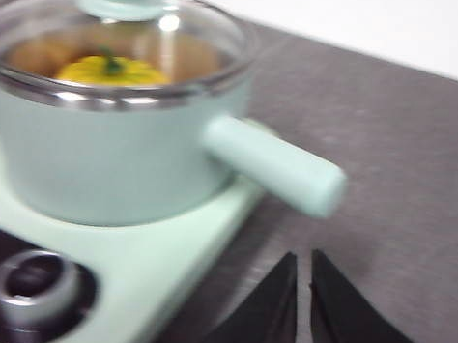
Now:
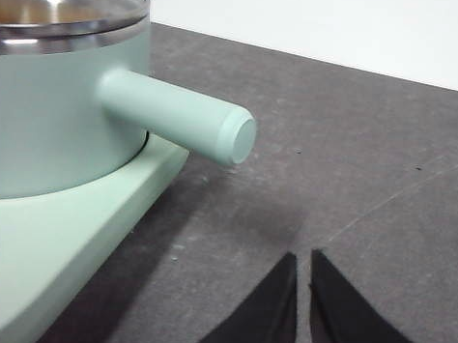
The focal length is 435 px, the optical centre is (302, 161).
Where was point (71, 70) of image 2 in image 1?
[181, 121]
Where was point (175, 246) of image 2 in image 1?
[254, 269]
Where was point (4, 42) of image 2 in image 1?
[127, 101]
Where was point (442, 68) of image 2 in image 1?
out of view
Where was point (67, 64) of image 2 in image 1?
[177, 117]
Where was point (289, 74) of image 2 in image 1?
[370, 81]
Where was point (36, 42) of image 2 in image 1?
[154, 100]
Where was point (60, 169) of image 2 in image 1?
[164, 202]
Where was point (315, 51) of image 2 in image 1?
[399, 55]
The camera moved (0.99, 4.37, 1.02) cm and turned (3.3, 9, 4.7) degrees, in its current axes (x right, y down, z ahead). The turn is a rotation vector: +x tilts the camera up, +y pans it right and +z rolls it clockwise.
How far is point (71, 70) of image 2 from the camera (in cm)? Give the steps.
In image 1: (181, 121)
Lens distortion: small
With the camera's turn undone = (181, 121) rotated by (-3.3, -9, -4.7) degrees = (102, 158)
Parallax in y = 158 − 70 = 88 px
Pixels from centre = 158 − 161 = -3 px
Depth = (focal length × move down − pixels from centre × move ahead) ÷ parallax = (435 × 4.37 − (-3) × 1.02) ÷ 88 = (1900.95 − (-3.06)) ÷ 88 = 1904.01 ÷ 88 = 21.6 cm
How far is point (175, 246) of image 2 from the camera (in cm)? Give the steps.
In image 1: (254, 269)
Lens distortion: small
With the camera's turn undone = (254, 269) rotated by (-3.3, -9, -4.7) degrees = (192, 306)
Parallax in y = 306 − 246 = 60 px
Pixels from centre = 306 − 161 = 145 px
Depth = (focal length × move down − pixels from centre × move ahead) ÷ parallax = (435 × 4.37 − 145 × 1.02) ÷ 60 = (1900.95 − 147.9) ÷ 60 = 1753.05 ÷ 60 = 29.2 cm
